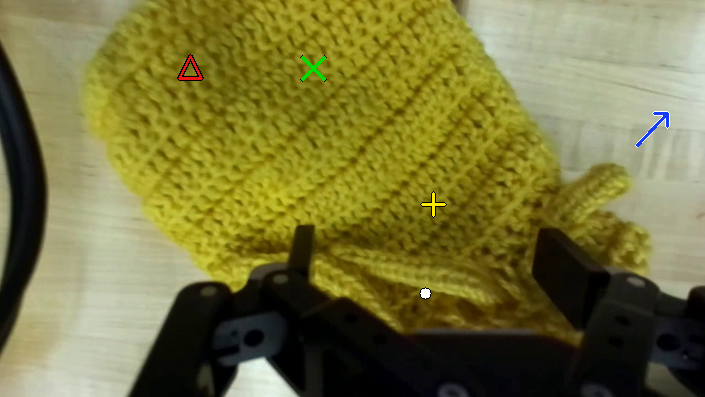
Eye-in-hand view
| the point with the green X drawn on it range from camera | 6.8 inches |
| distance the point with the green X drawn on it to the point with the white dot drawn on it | 4.4 inches |
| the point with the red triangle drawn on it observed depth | 6.3 inches |
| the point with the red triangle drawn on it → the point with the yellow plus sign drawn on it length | 4.6 inches |
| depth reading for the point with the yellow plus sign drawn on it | 7.2 inches |
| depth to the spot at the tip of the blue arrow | 7.8 inches |
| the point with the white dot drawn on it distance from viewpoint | 7.2 inches |
